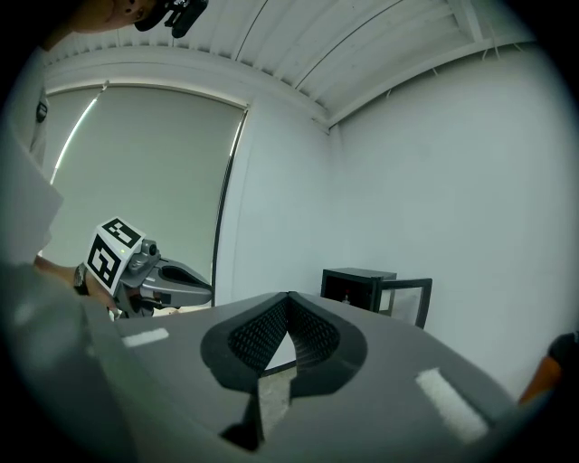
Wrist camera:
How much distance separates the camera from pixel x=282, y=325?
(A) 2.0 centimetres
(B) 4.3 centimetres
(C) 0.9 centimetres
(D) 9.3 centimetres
D
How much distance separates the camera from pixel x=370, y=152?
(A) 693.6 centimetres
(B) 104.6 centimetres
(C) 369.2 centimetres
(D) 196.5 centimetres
B
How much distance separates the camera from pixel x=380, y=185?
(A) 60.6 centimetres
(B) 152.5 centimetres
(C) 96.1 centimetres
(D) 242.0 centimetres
C
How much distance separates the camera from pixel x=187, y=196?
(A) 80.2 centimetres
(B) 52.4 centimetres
A
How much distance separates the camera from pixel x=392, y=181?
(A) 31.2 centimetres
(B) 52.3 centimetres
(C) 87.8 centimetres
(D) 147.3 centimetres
C
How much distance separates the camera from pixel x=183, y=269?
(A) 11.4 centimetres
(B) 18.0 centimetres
B
